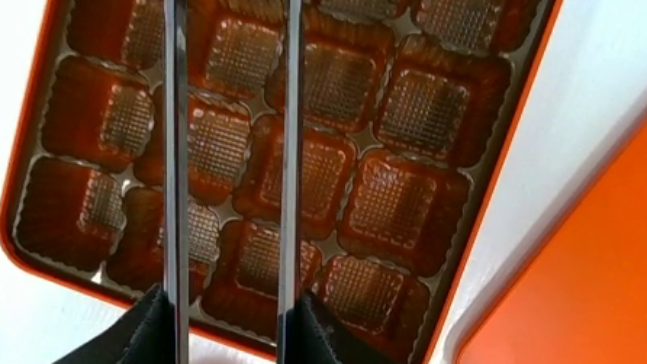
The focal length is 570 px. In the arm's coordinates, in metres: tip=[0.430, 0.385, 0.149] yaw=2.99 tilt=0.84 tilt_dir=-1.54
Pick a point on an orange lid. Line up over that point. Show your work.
Orange lid: pixel (598, 322)
Spot straight below the gripper: (284, 255)
Gap right in the picture ≈ 0.139 m
Gap up in the picture ≈ -0.025 m
Picture right, in the arm's axes = (cos(yaw), sin(yaw)) = (cos(2.99), sin(2.99)) = (-0.989, 0.151)
Picture up, in the arm's axes = (-sin(yaw), cos(yaw)) = (-0.151, -0.989)
Move = gap right × picture right + gap up × picture up = 0.139 × (-0.989, 0.151) + (-0.025) × (-0.151, -0.989) = (-0.134, 0.046) m
New position = tip + move = (0.430, 0.385) + (-0.134, 0.046) = (0.296, 0.431) m
Length of the move = √((-0.134)² + 0.046²) = 0.142 m
Lined up to begin with (within 0.02 m)? 0.142 ≥ 0.02, so no
